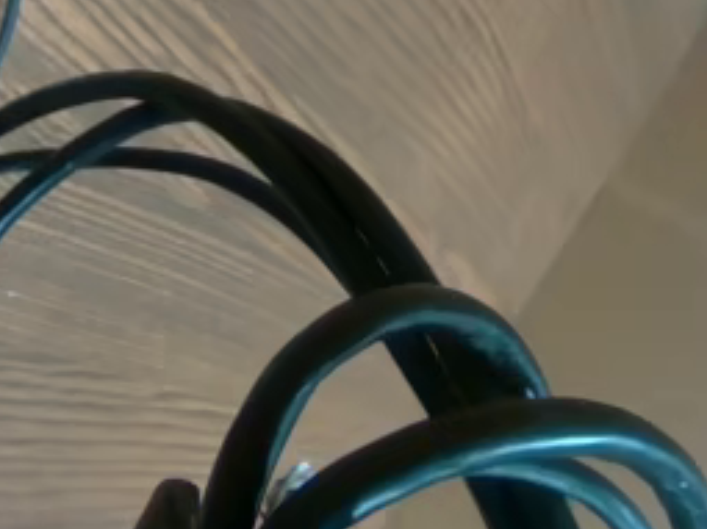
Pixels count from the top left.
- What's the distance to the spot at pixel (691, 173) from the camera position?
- Roughly 0.891 meters.
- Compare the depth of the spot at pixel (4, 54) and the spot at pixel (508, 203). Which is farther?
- The spot at pixel (508, 203).
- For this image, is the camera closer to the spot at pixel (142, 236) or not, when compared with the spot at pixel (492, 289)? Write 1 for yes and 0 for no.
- 1
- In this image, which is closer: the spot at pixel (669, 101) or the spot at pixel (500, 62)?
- The spot at pixel (500, 62).
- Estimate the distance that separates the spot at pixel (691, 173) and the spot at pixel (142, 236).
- Roughly 0.644 meters.
